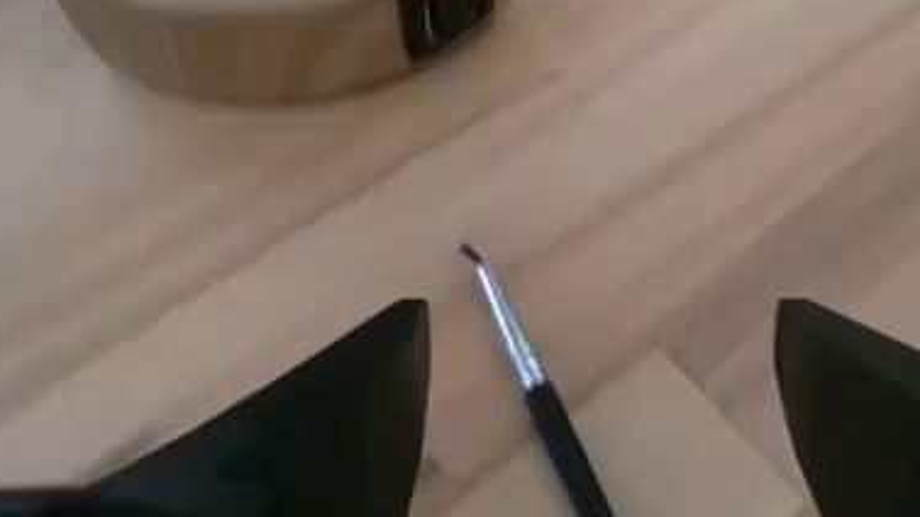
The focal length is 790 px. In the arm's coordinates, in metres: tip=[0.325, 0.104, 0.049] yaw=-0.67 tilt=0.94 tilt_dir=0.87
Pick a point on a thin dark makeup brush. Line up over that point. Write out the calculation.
Thin dark makeup brush: pixel (555, 415)
Going straight down, the gripper lands at: (577, 450)
Error right in the picture ≈ -0.005 m
Error up in the picture ≈ 0.006 m
Picture right, in the arm's axes = (cos(yaw), sin(yaw)) = (cos(-0.67), sin(-0.67)) = (0.784, -0.621)
Picture up, in the arm's axes = (-sin(yaw), cos(yaw)) = (0.621, 0.784)
Move = error right × picture right + error up × picture up = -0.005 × (0.784, -0.621) + 0.006 × (0.621, 0.784) = (0.000, 0.008) m
Goal = tip + move = (0.325, 0.104) + (0.000, 0.008) = (0.325, 0.112) m
Length of the move = √(0.000² + 0.008²) = 0.008 m
Lined up before moving (within 0.02 m)? 0.008 < 0.02, so yes
